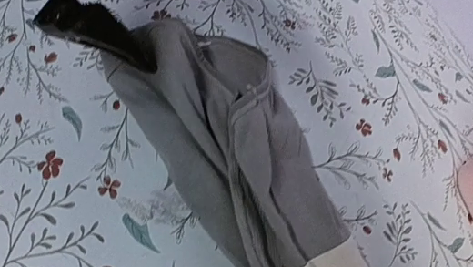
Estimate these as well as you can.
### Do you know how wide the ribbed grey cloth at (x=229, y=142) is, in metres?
0.093 m

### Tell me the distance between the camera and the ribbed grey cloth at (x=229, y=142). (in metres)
0.174 m

